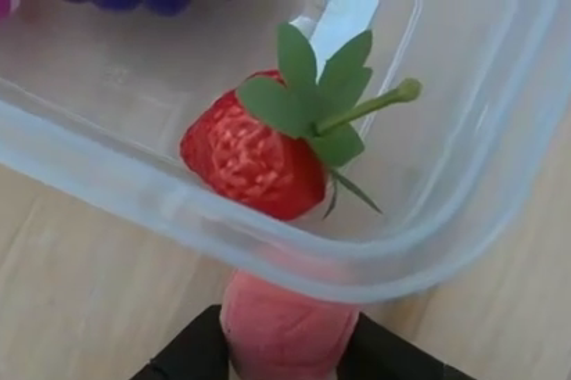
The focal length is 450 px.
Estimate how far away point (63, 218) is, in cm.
11.6
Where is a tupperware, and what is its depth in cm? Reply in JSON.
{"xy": [69, 90], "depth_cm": 11.9}
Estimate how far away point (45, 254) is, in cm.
11.5
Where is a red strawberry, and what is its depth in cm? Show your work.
Location: (258, 165)
Edges: (195, 121), (315, 204)
Size in pixels = sqrt((315 - 195)**2 + (204 - 121)**2) = 146 px
Real size ~ 3.0 cm
Distance from the camera = focal length * real size / size in pixels = 450 * 3.0 / 146 = 9.2 cm
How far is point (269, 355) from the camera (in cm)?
8.5
